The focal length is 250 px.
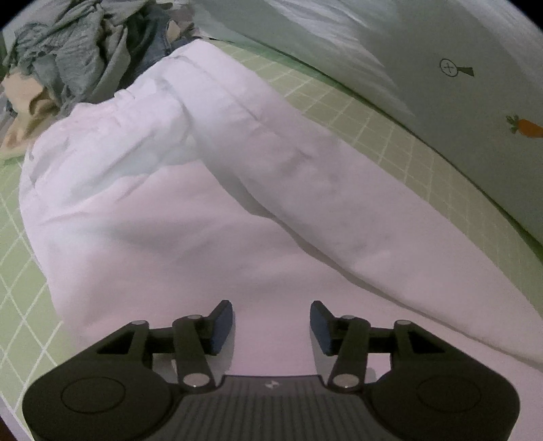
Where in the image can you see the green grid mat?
(20, 271)

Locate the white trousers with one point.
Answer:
(210, 190)

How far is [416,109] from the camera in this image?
0.998ft

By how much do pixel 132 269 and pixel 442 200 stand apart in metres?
0.346

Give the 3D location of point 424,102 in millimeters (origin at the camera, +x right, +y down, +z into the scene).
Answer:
(227, -212, 286)

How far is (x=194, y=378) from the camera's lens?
0.060m

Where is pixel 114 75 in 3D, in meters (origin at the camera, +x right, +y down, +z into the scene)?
(-0.199, -0.214, 0.221)

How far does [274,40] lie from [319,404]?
0.511 m

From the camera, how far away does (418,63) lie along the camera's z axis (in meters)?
0.246

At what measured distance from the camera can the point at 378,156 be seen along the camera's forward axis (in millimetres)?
282

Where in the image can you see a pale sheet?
[475,112]

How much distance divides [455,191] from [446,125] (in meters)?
0.103

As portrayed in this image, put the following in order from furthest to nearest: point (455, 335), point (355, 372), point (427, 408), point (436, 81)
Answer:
1. point (436, 81)
2. point (455, 335)
3. point (355, 372)
4. point (427, 408)

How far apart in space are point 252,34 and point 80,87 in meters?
0.328

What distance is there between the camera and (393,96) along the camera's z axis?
12.36 inches

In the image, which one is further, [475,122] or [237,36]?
[237,36]

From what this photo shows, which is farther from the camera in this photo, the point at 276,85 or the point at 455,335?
the point at 276,85

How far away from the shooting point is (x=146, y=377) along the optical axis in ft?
0.184

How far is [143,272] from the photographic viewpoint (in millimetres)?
154

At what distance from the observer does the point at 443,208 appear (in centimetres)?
26.7
